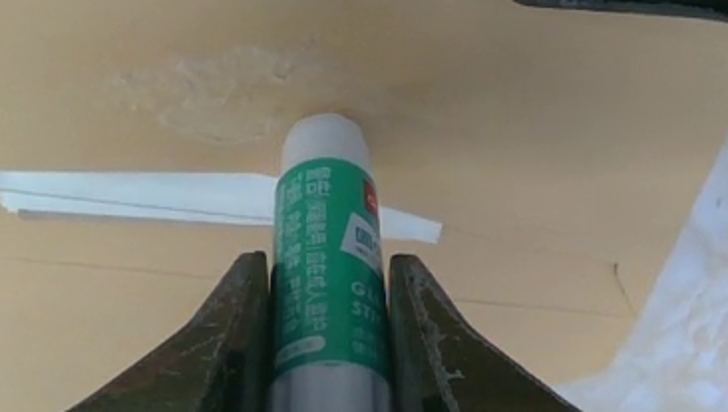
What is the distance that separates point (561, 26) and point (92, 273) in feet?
0.37

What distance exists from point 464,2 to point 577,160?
0.05 m

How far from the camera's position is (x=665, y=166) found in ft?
0.68

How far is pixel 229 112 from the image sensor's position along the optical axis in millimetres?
172

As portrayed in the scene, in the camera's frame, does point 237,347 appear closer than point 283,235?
Yes

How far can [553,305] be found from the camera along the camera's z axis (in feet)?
0.73

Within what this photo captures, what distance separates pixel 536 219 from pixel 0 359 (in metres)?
0.13

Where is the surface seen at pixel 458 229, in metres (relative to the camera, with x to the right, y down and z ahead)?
(0.022, 0.005, 0.201)

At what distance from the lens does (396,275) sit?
134mm

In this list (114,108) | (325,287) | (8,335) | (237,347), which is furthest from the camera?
(8,335)

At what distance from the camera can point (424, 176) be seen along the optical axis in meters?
0.19

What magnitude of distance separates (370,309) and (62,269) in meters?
0.10

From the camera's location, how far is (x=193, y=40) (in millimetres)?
162

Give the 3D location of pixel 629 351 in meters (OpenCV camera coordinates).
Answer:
(0.073, 0.039, 0.239)

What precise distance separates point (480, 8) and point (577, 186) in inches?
2.11

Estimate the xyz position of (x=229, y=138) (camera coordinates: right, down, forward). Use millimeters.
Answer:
(-27, -14, 175)

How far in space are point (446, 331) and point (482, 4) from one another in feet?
0.29

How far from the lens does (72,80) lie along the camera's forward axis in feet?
0.53

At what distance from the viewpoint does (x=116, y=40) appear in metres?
0.16

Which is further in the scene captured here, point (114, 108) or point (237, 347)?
point (114, 108)

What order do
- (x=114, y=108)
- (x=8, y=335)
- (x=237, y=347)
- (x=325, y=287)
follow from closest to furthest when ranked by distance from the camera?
(x=237, y=347) → (x=325, y=287) → (x=114, y=108) → (x=8, y=335)

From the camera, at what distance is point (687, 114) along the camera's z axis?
0.20 metres

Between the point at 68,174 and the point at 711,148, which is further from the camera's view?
the point at 711,148
